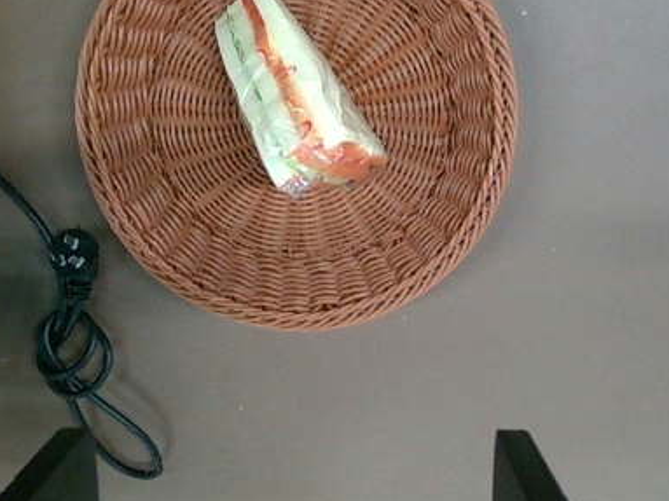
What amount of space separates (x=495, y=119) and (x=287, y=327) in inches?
8.04

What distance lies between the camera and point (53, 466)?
0.131m

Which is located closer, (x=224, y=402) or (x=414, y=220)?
(x=414, y=220)

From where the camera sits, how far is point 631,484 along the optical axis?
1.939 ft

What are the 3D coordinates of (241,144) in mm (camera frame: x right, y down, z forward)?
(-68, -79, 498)

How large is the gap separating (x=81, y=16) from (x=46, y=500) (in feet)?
1.428

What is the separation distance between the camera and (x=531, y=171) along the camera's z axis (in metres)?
0.508

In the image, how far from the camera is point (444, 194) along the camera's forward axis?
487mm

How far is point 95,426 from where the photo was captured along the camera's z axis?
587 mm

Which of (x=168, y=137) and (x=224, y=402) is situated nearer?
(x=168, y=137)

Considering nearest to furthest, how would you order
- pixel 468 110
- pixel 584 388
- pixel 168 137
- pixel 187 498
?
pixel 468 110 → pixel 168 137 → pixel 584 388 → pixel 187 498

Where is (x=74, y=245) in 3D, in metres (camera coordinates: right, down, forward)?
(-0.192, -0.004, 0.505)

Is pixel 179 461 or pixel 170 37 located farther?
pixel 179 461

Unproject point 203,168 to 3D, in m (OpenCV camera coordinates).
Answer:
(-0.097, -0.061, 0.503)

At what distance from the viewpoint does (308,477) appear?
59.7cm

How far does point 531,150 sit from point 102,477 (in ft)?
1.497

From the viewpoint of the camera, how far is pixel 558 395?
566 mm

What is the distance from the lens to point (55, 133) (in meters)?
0.510

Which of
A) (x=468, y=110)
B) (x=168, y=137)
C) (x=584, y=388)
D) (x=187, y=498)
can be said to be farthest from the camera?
(x=187, y=498)

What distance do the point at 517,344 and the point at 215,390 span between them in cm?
25.3

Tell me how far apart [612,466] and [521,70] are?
1.148ft

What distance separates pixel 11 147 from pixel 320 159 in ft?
0.898

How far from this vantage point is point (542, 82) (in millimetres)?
487
